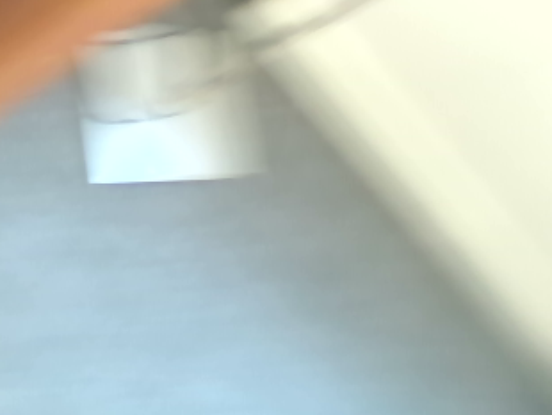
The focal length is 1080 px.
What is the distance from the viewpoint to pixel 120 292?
1.478 meters

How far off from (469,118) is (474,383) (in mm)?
565

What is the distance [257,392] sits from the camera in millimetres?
1621

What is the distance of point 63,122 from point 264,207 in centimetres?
38.4

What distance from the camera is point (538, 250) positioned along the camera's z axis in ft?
6.103

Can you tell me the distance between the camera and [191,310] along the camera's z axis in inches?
61.38

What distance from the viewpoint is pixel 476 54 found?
5.335 ft

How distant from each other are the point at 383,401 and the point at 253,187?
0.433 m

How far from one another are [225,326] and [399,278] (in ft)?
1.444

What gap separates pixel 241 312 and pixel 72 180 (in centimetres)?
34.3

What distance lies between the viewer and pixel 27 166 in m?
1.408

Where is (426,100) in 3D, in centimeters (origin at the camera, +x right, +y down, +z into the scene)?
(23.7, -16.9, 171.6)

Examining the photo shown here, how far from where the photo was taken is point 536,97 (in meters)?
1.644

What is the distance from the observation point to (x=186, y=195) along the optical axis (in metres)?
1.591

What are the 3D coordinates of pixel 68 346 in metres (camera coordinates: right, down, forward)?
(-0.270, 0.181, 1.402)

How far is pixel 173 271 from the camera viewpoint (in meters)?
1.551

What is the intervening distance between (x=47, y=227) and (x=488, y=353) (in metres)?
1.001

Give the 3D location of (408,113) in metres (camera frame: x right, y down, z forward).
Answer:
(0.213, -0.152, 1.745)
